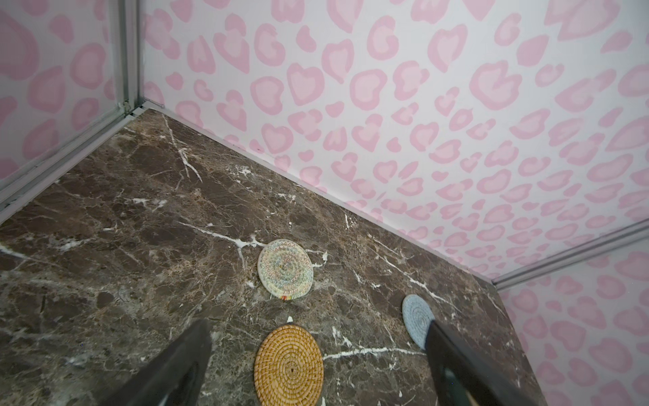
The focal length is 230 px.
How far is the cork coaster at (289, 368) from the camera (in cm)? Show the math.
True size ≈ 10.4 cm
Edge pixels: (254, 365), (323, 365)
Size in pixels = 323 − 254 = 69 px
Distance from the camera = focal length × true size / size in pixels = 230 × 10.4 / 69 = 34.7 cm
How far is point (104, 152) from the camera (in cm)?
36.0
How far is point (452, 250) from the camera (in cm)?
74.0
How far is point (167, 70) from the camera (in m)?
0.441
